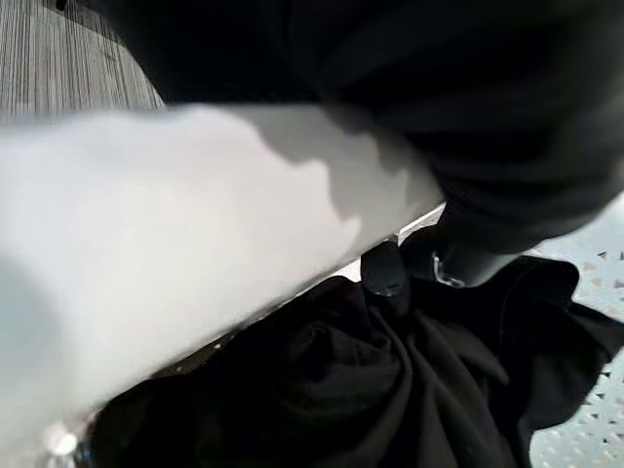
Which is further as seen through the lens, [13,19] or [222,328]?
[13,19]

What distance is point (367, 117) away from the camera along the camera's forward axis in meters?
0.08

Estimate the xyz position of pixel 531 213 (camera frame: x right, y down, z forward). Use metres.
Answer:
(0.053, -0.010, 0.076)

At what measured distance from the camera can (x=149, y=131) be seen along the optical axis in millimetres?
62

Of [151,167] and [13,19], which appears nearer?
[151,167]

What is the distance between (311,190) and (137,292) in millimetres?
45

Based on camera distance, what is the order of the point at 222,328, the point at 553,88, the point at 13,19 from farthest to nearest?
the point at 13,19 > the point at 222,328 > the point at 553,88

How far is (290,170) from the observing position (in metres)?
0.07

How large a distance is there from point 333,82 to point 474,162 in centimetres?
3.7

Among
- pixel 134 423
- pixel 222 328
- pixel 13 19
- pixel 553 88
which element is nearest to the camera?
pixel 553 88

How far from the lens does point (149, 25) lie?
0.07 meters

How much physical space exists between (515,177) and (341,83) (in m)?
0.04

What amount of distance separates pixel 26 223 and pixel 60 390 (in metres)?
0.03

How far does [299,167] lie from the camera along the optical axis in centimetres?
7.6

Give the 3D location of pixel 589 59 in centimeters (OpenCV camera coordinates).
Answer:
(4.8, -3.4, 5.4)

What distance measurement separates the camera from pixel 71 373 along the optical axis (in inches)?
2.42

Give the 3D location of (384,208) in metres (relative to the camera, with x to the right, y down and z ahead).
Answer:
(0.019, -0.013, 0.088)

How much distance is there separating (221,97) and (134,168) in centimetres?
3.4

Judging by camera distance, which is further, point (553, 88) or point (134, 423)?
point (134, 423)

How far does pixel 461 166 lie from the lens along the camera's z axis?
7.3 centimetres

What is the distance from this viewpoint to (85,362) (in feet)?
0.20

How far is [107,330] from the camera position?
0.06m
